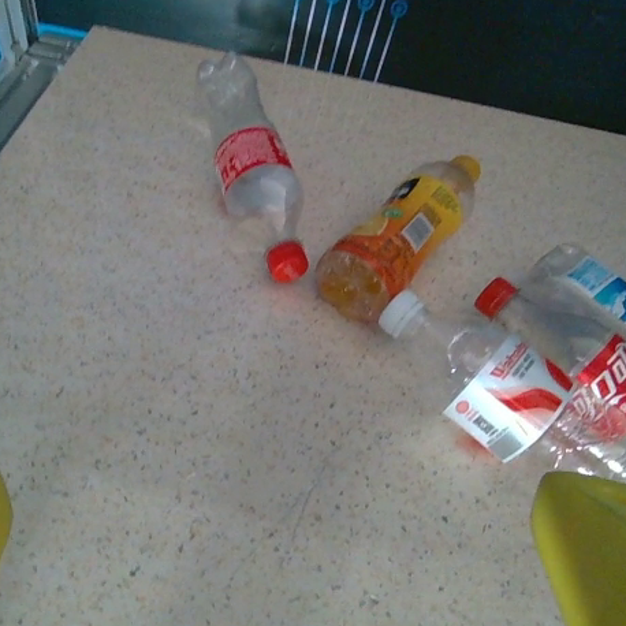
Input: Is the orange bottle wider than what fits between fingers that open to 1.2 in?
a: Yes b: No
Output: a
Input: Which horizontal direction does the red label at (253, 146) take toward the orange bottle in this image, right or left?
a: left b: right
Output: b
Input: Assuming the red label stays put, should the orange bottle be carried down or up in the picture to reach it?
a: down b: up
Output: b
